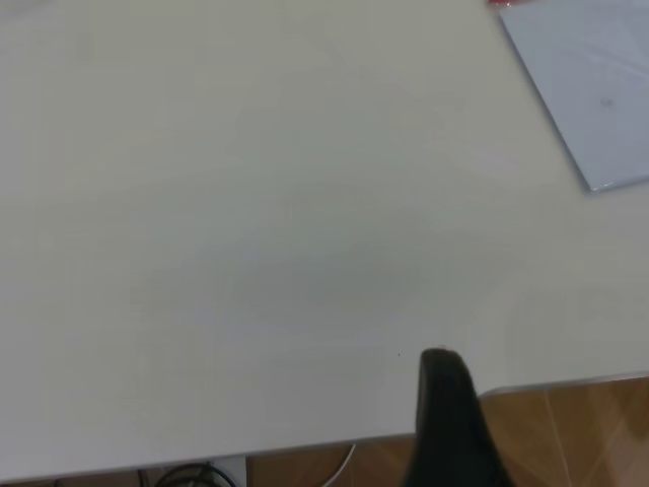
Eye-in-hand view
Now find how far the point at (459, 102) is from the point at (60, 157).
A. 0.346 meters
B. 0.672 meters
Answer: A
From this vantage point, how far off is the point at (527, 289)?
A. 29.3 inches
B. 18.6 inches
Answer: B
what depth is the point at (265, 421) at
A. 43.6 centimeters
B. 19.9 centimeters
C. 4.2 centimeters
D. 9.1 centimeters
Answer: A
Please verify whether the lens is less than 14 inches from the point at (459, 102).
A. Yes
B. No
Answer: B
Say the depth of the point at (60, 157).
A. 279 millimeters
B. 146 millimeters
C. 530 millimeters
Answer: C
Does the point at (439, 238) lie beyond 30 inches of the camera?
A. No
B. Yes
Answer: A
